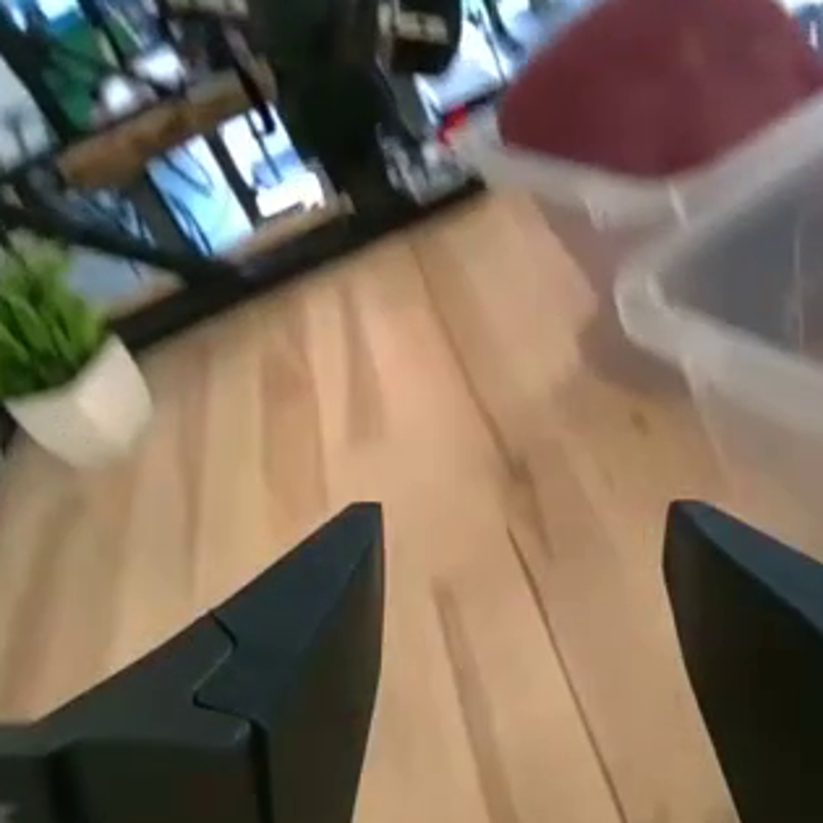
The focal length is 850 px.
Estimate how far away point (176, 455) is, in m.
0.601
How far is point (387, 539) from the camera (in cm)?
44.9
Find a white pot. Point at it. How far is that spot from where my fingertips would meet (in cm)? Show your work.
Where the fingertips would meet: pixel (545, 554), depth: about 10.9 cm
White pot: pixel (77, 403), depth: about 59.2 cm
Forward = object depth - fingertip depth = 59.2 - 10.9 = 48.3 cm
Right of the fingertips: about -28.0 cm
Down from the fingertips: about -2.3 cm
Distance = sqrt(forward^2 + right^2 + down^2) = sqrt(48.3^2 + (-28.0)^2 + (-2.3)^2) = 55.9 cm
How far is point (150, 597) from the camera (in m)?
0.485
